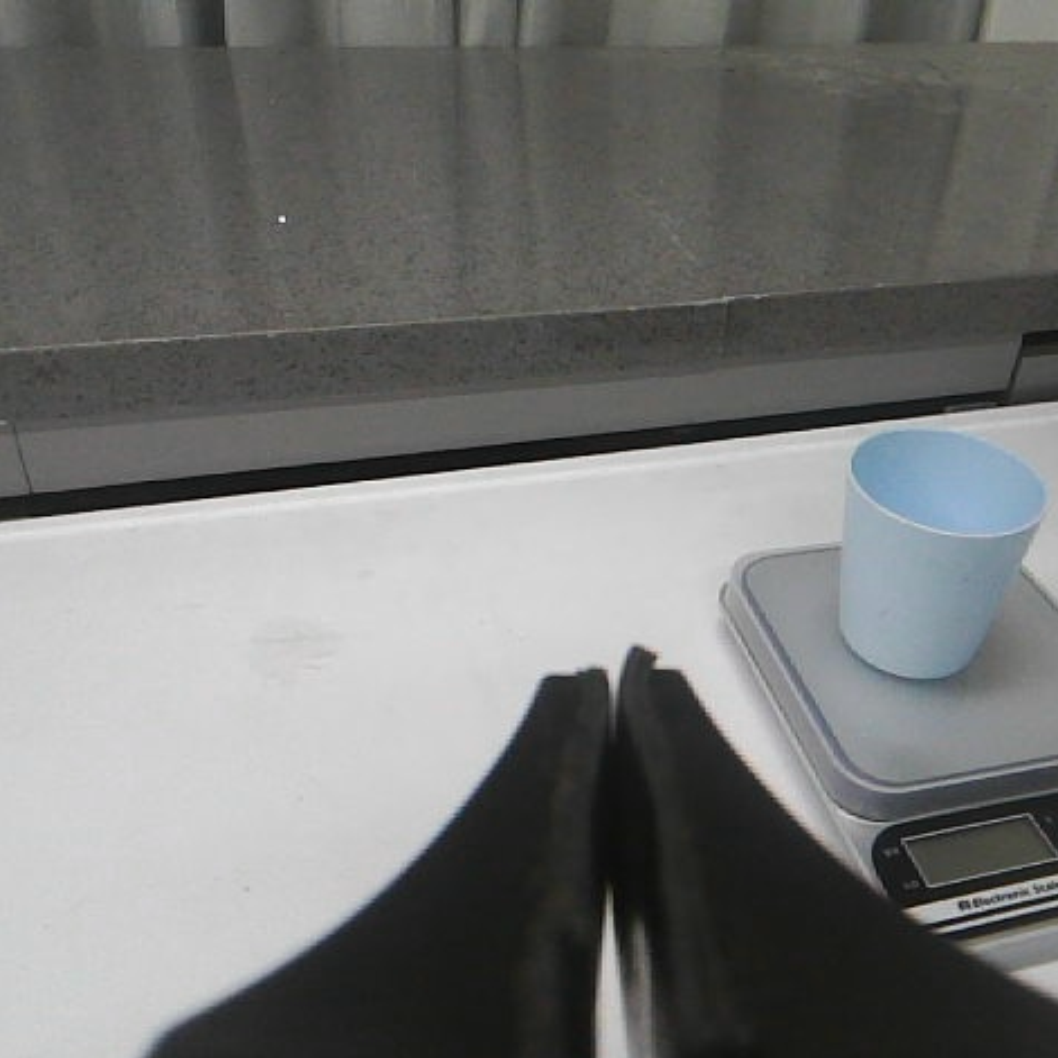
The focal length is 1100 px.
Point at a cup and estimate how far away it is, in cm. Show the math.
Pixel: (946, 506)
Opposite edges: (868, 661), (970, 436)
Size in pixels = √((970 − 868)² + (661 − 436)²) = 247 px
Real size ≈ 10.0 cm
Distance from the camera = focal length × real size ÷ size in pixels = 1100 × 10.0 ÷ 247 = 44.5 cm
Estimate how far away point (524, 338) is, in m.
0.59
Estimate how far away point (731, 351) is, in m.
0.63
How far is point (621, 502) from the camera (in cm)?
61.2
